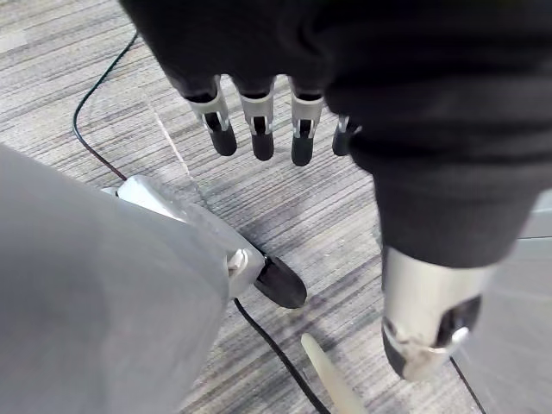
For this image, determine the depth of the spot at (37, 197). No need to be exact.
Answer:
4 inches
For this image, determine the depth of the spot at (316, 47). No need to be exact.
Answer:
3 inches
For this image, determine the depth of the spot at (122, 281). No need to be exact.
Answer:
5 inches
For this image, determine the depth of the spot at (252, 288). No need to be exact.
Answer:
19 inches
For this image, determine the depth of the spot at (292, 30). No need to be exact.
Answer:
3 inches
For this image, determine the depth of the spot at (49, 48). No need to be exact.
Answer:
19 inches
